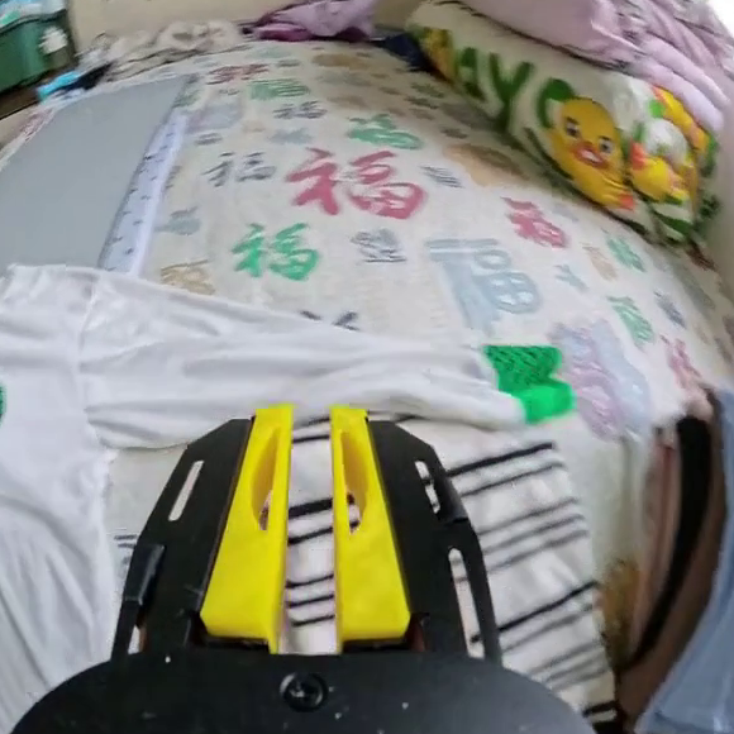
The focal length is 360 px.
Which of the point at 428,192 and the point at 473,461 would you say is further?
the point at 428,192

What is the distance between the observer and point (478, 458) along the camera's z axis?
0.37 m

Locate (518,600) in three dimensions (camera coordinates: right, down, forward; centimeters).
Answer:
(16.7, 23.3, 30.9)

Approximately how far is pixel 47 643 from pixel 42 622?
0.02m

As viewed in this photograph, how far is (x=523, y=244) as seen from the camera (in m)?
0.62

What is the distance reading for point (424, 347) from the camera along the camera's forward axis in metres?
0.43

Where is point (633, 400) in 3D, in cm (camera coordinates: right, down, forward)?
(42.4, 3.7, 48.9)

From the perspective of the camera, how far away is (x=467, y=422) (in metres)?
0.37

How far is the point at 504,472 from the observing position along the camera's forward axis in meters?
0.37

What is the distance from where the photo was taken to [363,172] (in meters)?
0.65

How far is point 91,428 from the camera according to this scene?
0.33 m

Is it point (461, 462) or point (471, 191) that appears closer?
point (461, 462)

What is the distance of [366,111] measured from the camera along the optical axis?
826 millimetres

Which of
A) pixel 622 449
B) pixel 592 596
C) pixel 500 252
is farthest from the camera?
pixel 500 252

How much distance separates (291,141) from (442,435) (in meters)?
0.69

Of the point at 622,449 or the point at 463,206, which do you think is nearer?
the point at 622,449

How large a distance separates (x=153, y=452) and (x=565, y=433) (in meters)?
0.50

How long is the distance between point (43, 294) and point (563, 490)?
2.514 ft

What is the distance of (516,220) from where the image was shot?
2.175 ft

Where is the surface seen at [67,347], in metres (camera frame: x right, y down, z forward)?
(-0.387, -0.040, 0.369)

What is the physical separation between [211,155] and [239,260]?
0.35 meters

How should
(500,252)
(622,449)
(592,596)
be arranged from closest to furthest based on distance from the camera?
(592,596) → (622,449) → (500,252)

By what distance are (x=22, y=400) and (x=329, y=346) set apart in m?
0.40
